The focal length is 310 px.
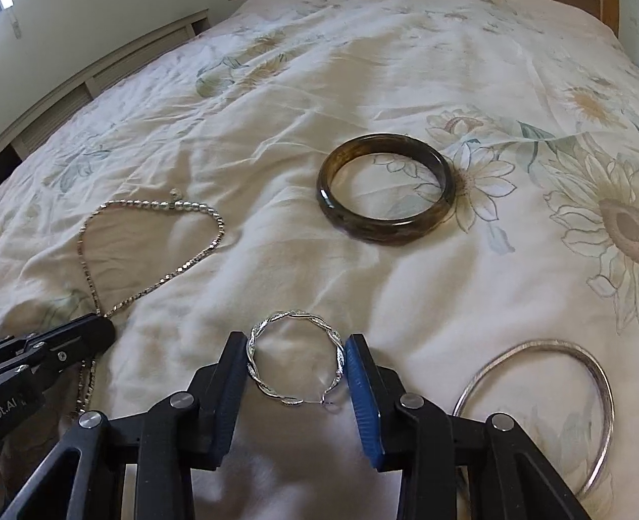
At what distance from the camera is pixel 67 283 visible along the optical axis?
0.140 meters

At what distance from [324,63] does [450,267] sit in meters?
0.216

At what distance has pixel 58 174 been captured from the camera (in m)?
0.245

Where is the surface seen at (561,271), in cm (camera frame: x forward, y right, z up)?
(10.4, 10.5, -0.5)

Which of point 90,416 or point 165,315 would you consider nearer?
point 90,416

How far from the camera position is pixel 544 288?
0.340 ft

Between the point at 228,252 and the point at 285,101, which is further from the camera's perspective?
the point at 285,101

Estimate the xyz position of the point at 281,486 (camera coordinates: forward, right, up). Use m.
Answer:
(0.086, -0.012, -0.078)

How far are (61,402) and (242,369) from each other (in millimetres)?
114

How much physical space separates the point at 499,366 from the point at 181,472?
4.07 inches

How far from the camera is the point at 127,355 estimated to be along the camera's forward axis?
0.124 metres

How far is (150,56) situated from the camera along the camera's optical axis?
122.0 cm

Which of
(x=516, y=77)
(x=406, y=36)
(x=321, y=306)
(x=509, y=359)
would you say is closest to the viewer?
(x=509, y=359)

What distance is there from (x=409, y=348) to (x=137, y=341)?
0.404 ft

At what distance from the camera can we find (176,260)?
15.6 centimetres

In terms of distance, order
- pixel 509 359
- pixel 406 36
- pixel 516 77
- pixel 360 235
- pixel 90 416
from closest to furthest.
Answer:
1. pixel 90 416
2. pixel 509 359
3. pixel 360 235
4. pixel 516 77
5. pixel 406 36

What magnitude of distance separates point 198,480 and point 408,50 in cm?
41.4

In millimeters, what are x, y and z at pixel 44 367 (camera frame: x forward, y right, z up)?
(85, -112, -45)

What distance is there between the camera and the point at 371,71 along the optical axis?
10.15 inches

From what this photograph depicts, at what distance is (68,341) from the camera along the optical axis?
0.110 meters

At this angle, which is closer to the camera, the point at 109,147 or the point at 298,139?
the point at 298,139

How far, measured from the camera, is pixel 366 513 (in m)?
0.077

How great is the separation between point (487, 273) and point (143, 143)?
0.288 meters
